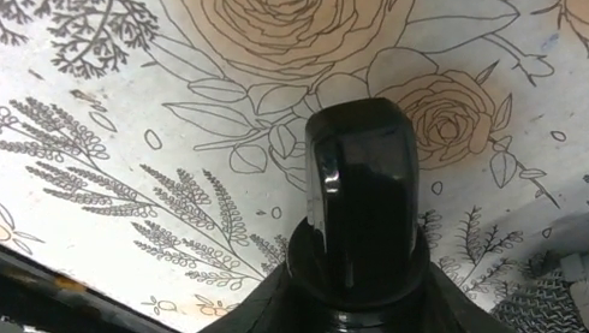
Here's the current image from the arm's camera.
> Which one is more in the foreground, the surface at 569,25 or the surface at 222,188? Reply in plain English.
Pretty sure it's the surface at 569,25.
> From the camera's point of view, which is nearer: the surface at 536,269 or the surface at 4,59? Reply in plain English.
Pretty sure it's the surface at 4,59.
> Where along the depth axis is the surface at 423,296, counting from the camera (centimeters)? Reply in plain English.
The camera is 12 cm from the surface at 423,296.
